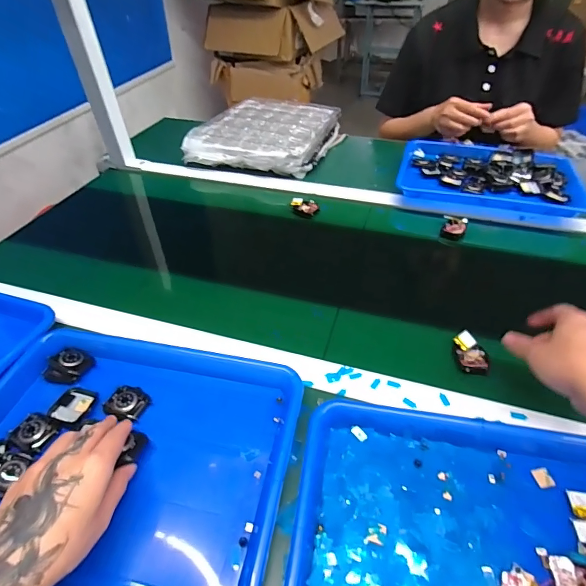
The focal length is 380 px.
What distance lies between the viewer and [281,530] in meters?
0.344

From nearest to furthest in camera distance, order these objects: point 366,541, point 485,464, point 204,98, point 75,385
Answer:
point 366,541
point 485,464
point 75,385
point 204,98

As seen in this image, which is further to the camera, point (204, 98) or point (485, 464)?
point (204, 98)

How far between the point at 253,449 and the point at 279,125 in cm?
71.3

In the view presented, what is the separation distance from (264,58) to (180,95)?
1.568 feet

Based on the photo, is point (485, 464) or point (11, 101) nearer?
point (485, 464)

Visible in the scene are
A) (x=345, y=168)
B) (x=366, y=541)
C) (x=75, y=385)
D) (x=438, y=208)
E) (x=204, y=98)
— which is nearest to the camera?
(x=366, y=541)

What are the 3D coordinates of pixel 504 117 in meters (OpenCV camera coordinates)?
(0.435, -0.361, 0.782)

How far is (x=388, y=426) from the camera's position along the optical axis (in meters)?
0.394

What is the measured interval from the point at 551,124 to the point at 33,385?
1123 mm

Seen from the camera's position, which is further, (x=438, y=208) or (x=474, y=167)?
(x=474, y=167)

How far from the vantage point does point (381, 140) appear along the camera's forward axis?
40.01 inches

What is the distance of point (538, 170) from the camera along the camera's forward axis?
2.406ft

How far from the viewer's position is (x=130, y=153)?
2.777 feet

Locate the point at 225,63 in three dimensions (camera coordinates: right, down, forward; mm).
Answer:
(-318, -1082, 1792)

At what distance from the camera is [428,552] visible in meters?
0.319

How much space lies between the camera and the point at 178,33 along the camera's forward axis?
1.743 meters

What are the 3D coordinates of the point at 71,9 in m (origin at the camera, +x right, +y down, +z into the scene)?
(-0.382, -0.489, 0.656)

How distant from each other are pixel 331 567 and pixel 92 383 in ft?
1.052

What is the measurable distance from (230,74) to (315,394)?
1.844m

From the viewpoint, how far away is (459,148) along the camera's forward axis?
0.823m

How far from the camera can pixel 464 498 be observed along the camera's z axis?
35.0 cm

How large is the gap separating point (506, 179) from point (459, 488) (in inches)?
22.84
